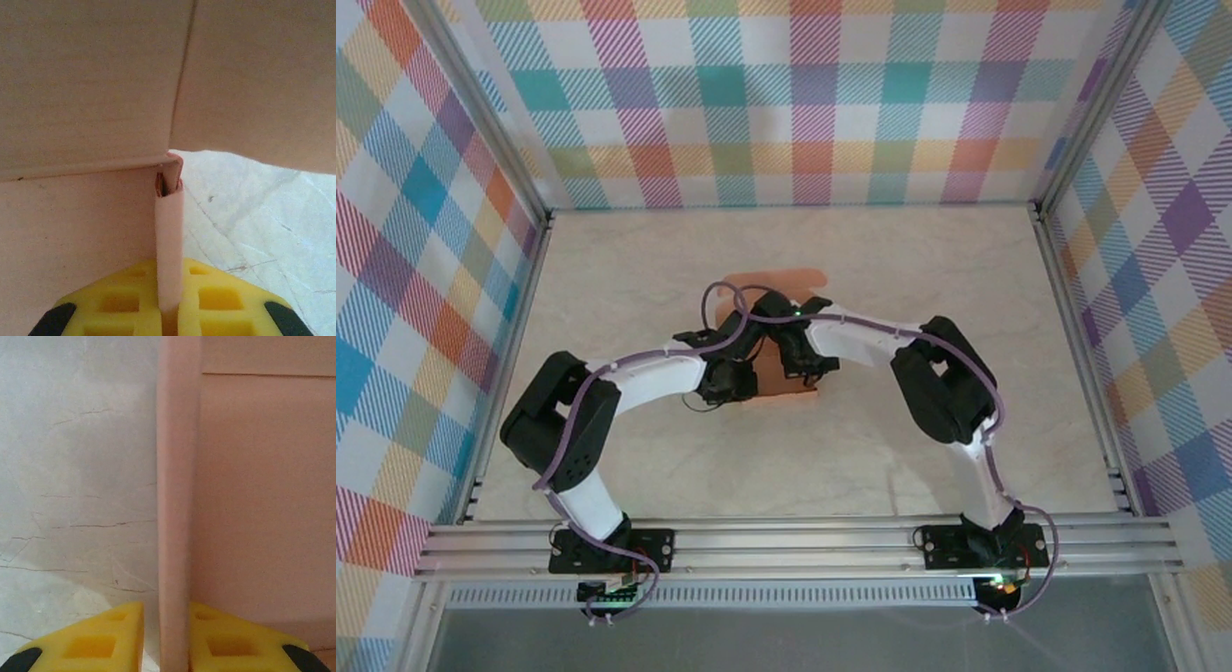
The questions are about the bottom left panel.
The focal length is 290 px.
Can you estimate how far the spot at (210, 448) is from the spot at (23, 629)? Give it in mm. 83 mm.
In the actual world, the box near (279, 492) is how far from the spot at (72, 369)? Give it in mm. 73 mm.
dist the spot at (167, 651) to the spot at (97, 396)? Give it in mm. 70 mm.
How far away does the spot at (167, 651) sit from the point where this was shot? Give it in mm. 63 mm.
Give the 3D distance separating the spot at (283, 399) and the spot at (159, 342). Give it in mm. 41 mm.
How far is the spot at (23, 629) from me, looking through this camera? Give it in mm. 92 mm.
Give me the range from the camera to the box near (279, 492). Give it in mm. 94 mm.
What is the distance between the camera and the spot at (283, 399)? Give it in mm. 89 mm.
